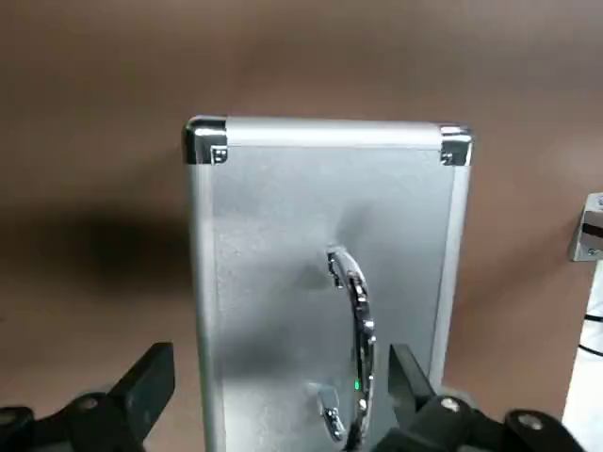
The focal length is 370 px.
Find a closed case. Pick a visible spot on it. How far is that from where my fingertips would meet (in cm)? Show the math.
Where the fingertips would meet: at (283, 349), depth ≈ 15.6 cm
Closed case: at (273, 282), depth ≈ 20.4 cm
Forward = object depth − fingertip depth = 20.4 − 15.6 = 4.8 cm
Right of the fingertips ≈ -0.8 cm
Down from the fingertips ≈ -2.2 cm
Distance = √(forward² + right² + down²) = √(4.8² + (-0.8)² + (-2.2)²) = 5.3 cm
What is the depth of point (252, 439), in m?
0.228
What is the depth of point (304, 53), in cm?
31.9
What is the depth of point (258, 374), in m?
0.217
